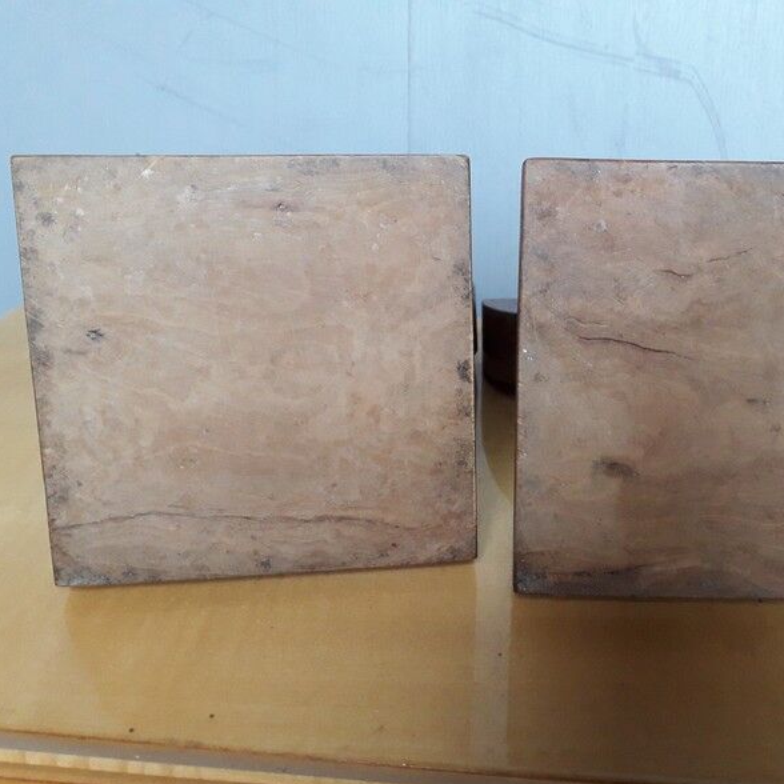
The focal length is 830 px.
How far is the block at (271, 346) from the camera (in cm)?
26.4
